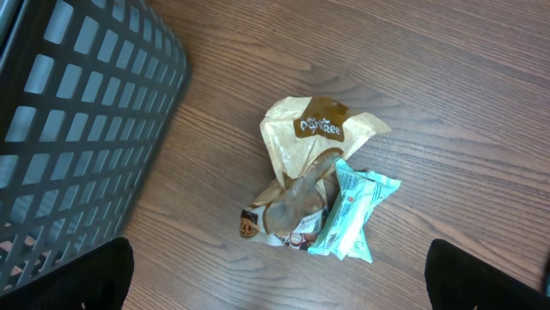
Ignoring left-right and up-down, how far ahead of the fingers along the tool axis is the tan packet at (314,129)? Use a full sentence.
The remaining forward travel before the fingers are even with the tan packet at (314,129) is 223 mm.
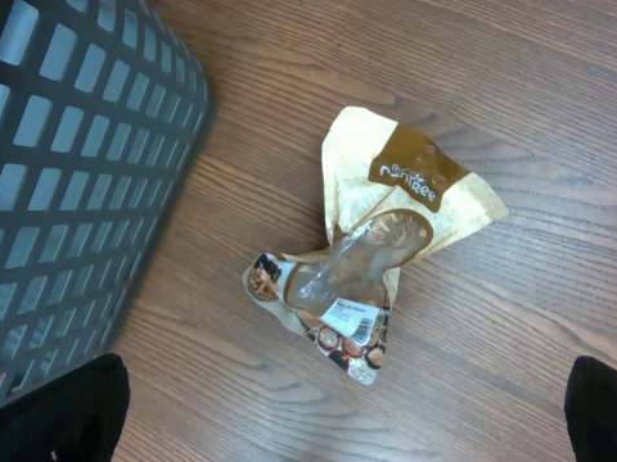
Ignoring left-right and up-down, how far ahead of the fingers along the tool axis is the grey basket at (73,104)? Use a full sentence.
The remaining forward travel before the fingers are even with the grey basket at (73,104) is 174 mm.
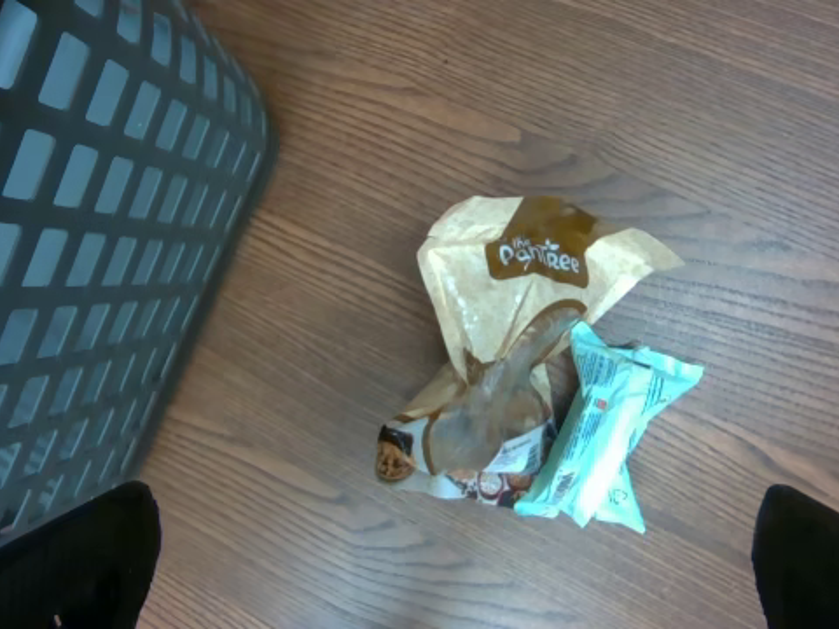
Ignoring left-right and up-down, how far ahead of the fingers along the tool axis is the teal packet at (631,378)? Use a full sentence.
The remaining forward travel before the fingers are even with the teal packet at (631,378) is 214 mm.
